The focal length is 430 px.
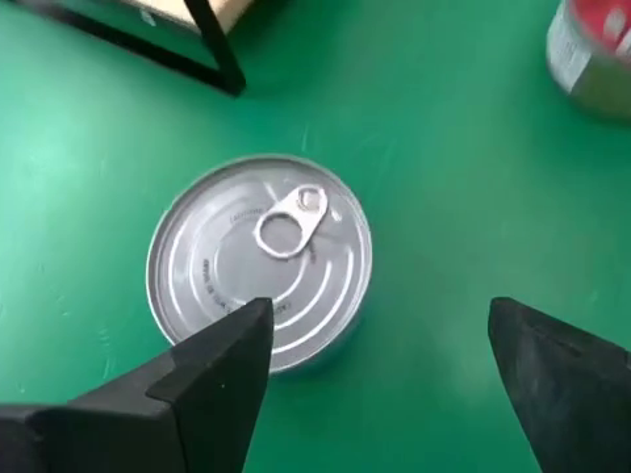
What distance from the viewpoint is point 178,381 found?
0.065 m

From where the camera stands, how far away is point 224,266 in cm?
16.3

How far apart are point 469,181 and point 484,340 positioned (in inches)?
2.84

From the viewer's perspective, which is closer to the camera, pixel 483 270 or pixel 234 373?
pixel 234 373

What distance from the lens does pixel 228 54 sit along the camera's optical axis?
205mm

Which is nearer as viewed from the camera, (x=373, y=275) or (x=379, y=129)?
(x=373, y=275)

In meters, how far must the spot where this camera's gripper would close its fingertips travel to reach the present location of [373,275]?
0.077

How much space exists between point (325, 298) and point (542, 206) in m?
0.109

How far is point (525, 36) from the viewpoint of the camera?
216mm

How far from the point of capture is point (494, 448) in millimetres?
154

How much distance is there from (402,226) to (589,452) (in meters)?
0.130

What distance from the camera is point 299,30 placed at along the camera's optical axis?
239mm

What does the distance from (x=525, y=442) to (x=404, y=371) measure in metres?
0.051

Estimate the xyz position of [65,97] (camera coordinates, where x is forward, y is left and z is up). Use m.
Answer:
(0.247, 0.140, 0.078)

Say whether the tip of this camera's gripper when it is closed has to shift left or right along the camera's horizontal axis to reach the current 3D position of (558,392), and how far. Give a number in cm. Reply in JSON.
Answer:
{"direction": "right", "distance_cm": 2.7}

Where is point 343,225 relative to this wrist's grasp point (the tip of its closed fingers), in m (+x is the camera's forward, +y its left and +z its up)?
(0.053, 0.007, 0.024)

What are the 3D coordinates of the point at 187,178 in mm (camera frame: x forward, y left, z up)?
(216, 63, 29)

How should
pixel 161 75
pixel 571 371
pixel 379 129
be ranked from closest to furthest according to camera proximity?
pixel 571 371
pixel 379 129
pixel 161 75

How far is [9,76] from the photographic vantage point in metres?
0.258

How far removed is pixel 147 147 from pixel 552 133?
0.661 ft

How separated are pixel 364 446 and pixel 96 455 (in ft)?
0.453

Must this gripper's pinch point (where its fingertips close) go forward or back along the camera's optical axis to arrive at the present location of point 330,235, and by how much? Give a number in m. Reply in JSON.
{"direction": "forward", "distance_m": 0.053}

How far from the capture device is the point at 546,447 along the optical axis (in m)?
0.078

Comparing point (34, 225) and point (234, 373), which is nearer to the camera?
point (234, 373)

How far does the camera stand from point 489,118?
0.663 feet

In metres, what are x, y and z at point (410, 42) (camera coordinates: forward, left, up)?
(0.225, -0.051, 0.104)

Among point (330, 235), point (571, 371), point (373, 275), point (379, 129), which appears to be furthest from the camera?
point (379, 129)
